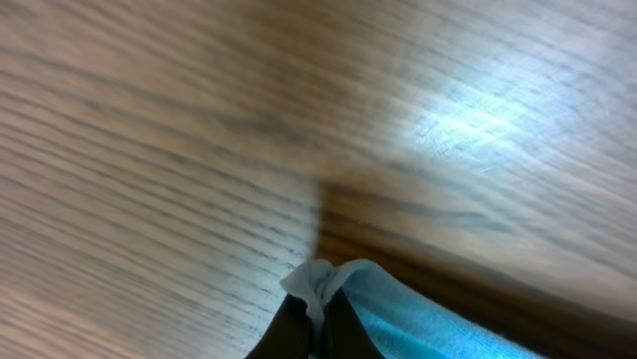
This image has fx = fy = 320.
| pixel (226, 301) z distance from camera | 5.2 in. |
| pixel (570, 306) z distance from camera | 4.4 in. |
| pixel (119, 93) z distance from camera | 4.5 in. |
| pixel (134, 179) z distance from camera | 4.8 in. |
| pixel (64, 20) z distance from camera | 4.3 in. |
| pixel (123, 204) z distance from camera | 5.0 in. |
